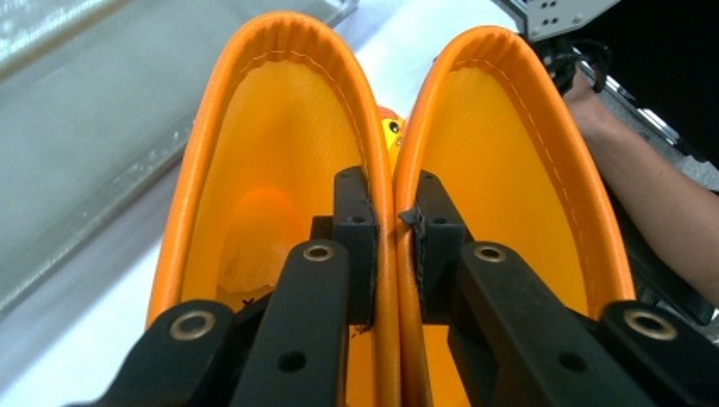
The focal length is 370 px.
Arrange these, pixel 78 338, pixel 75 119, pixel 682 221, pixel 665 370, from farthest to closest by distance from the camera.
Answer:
pixel 682 221
pixel 75 119
pixel 78 338
pixel 665 370

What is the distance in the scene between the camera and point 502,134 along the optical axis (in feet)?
0.593

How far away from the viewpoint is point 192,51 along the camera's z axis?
14.50 inches

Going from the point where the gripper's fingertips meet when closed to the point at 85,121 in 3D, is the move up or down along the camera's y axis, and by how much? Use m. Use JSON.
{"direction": "up", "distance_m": 0.069}

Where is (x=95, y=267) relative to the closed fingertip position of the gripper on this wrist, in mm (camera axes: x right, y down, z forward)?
(-224, 57, 195)

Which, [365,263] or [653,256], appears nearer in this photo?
[365,263]

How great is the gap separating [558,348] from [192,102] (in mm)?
378

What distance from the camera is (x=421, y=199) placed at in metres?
0.096

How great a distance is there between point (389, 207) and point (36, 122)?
1.200ft

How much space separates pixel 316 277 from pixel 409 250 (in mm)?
30

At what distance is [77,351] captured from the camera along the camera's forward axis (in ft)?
0.939

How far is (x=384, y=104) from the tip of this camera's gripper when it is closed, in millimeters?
331

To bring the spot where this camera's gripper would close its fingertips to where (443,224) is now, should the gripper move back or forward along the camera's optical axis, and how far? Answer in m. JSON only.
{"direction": "back", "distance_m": 0.025}

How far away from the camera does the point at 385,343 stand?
3.23 inches

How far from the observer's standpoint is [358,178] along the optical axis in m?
0.113

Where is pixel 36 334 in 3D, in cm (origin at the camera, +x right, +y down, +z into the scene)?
(-24.9, 10.1, 28.2)

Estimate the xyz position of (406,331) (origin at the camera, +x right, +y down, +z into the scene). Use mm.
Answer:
(11, 29, 84)

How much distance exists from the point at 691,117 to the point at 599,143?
127.2 centimetres

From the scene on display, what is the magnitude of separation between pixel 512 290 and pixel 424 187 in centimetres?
4.3

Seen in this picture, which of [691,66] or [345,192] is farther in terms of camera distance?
[691,66]

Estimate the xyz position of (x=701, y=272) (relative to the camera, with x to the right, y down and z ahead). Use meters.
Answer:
(0.400, 0.080, 0.428)

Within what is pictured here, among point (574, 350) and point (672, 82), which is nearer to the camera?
point (574, 350)

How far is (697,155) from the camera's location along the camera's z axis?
1.359 m

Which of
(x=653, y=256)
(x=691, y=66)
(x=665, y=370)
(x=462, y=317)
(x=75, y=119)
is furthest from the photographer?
(x=691, y=66)

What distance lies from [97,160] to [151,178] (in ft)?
0.155

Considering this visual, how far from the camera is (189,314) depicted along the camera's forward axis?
0.062 m

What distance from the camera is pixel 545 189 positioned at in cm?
17.6
